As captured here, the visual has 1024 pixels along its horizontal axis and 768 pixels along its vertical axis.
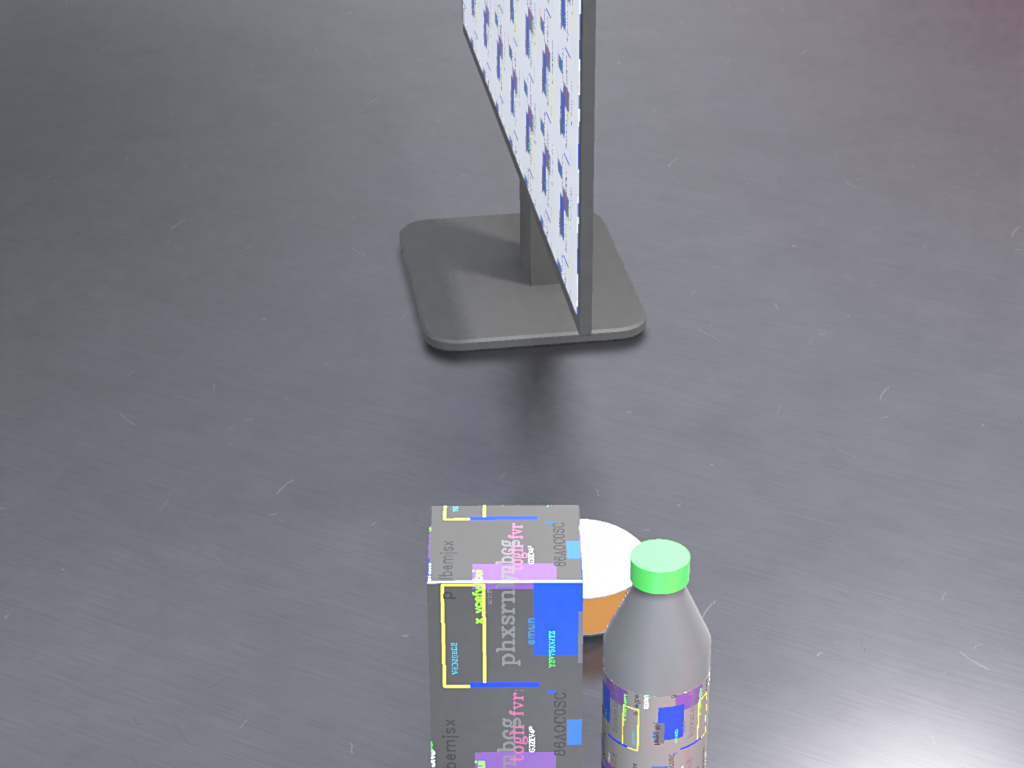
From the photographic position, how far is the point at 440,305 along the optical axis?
1724 millimetres

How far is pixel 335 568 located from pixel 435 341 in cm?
29.9

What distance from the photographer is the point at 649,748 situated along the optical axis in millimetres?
1160

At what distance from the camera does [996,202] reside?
1909 millimetres

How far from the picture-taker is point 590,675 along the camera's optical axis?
4.346ft

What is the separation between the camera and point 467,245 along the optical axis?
181.7 cm

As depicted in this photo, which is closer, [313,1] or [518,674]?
[518,674]

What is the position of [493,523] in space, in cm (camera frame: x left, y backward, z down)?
(0.9, -109.7, 6.8)

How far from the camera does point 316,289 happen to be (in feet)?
5.81

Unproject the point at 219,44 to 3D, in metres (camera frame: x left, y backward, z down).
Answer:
(0.291, -2.253, -0.338)

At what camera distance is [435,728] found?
1.09m

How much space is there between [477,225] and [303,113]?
12.44 inches

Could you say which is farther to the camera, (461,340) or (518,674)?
(461,340)

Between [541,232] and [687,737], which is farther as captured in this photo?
[541,232]

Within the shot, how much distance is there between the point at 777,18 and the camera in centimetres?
231.1

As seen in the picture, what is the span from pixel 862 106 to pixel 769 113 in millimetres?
89

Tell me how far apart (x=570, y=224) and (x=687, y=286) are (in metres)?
0.31
